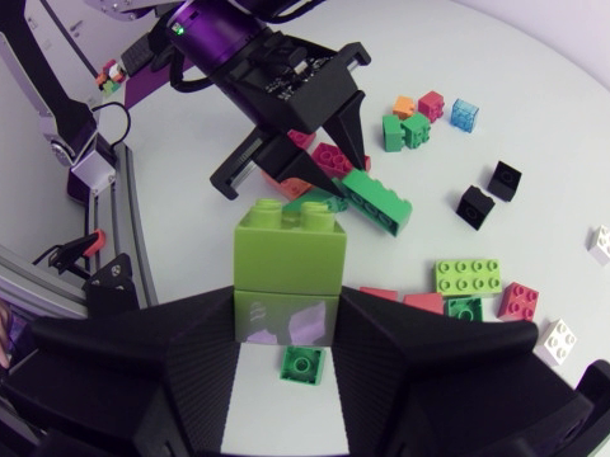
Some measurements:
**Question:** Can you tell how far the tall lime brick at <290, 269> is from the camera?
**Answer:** About 8.5 centimetres.

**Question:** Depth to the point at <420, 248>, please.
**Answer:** About 26.3 centimetres.

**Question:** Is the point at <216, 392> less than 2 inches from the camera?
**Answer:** Nope.

